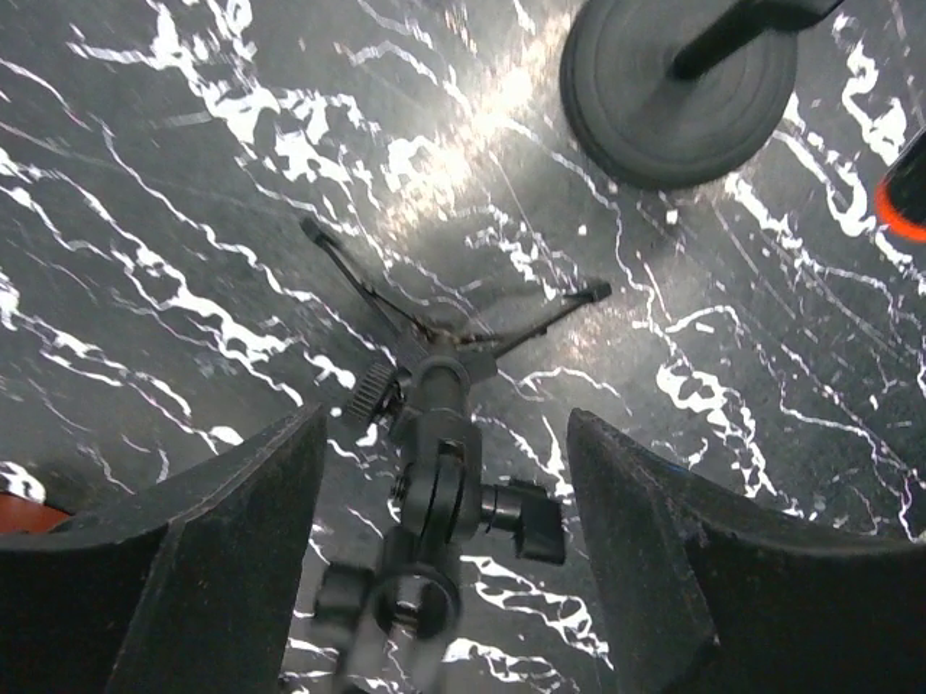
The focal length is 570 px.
[request] If the orange microphone were slid sideways to the farther side edge of the photo, which edge would it reach, right or left?
1. right
2. left
[reply] 2
[request] When listing objects in order starting from the image's left edge, does the orange microphone come before or after the gripper?
1. after
2. before
[reply] 1
[request] Would someone who claims the stand located at (670, 104) lies left of the image centre be mistaken?
1. no
2. yes
[reply] 2
